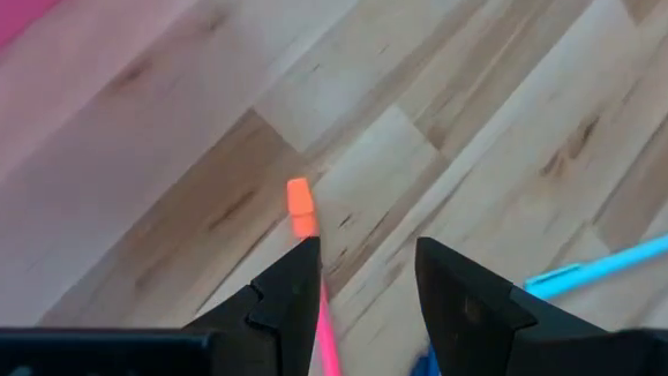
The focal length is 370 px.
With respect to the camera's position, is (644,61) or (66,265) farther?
(644,61)

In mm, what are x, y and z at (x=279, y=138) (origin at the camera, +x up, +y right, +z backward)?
(22, -24, -166)

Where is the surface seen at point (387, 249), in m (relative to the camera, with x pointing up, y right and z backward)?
(-0.030, 0.026, -0.184)

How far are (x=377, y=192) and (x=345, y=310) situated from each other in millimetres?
60

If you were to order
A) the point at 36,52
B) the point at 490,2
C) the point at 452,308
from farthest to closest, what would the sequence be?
the point at 490,2 → the point at 36,52 → the point at 452,308

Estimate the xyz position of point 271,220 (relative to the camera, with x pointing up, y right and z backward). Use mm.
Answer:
(-15, -28, -168)

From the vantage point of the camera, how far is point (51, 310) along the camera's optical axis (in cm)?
14.8

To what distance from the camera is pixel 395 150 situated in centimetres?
18.1

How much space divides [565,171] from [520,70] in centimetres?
6.3

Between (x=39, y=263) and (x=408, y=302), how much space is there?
0.161 m

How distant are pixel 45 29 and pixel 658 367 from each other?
190mm

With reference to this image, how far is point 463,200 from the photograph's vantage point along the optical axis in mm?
193

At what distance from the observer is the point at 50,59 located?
141mm

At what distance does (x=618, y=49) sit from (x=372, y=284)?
0.645 ft

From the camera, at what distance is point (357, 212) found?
17.8cm

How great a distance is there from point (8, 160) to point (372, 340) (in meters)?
0.171

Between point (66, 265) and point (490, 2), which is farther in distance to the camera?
point (490, 2)

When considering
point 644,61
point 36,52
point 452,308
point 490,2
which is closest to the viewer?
point 452,308

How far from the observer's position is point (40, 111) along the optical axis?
0.465ft

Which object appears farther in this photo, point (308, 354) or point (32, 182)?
point (32, 182)

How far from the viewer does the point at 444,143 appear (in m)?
0.188

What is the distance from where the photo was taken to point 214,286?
164 millimetres

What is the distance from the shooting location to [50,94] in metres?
0.142
